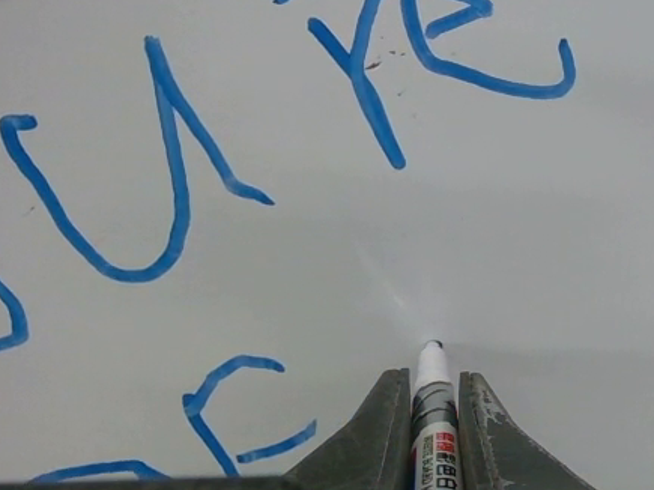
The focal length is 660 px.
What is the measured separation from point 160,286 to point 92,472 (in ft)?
0.187

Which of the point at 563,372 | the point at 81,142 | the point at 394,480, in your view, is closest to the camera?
the point at 394,480

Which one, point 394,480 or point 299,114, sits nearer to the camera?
point 394,480

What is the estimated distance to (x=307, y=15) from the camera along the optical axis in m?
0.151

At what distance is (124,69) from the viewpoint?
153 millimetres

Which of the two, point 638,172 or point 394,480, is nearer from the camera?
point 394,480

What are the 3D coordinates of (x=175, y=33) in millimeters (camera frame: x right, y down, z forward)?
(-32, -45, 151)

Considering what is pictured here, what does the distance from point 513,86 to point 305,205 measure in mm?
59

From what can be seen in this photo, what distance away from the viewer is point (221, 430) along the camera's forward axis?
183 mm

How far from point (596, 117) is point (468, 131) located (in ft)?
0.112

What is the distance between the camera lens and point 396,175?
163 millimetres

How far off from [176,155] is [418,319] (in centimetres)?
7.3

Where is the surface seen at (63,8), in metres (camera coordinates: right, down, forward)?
(-0.053, -0.049, 0.149)

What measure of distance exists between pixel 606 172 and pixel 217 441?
0.128 meters

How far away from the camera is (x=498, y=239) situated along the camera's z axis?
0.555 ft

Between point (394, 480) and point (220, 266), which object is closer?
point (394, 480)

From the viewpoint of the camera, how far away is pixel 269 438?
0.184 m

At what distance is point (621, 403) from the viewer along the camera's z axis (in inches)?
7.33

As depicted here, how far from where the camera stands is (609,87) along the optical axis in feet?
0.518

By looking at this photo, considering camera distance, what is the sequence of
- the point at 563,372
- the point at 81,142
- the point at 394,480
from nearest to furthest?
the point at 394,480, the point at 81,142, the point at 563,372

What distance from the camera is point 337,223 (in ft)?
0.545

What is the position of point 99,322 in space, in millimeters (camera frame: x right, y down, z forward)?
(-54, 19, 170)
